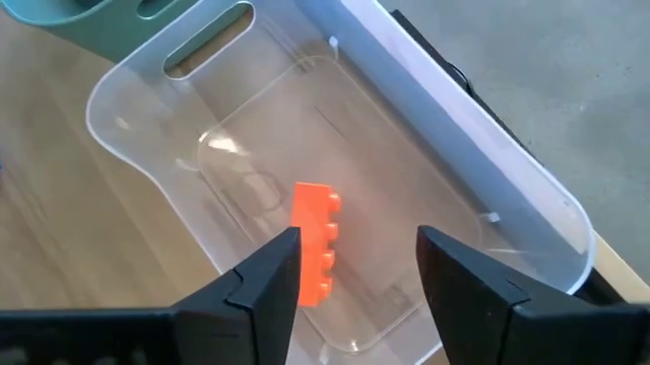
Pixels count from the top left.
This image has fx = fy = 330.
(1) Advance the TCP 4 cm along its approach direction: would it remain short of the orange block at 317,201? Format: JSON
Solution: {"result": true}
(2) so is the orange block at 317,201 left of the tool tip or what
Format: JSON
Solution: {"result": true}
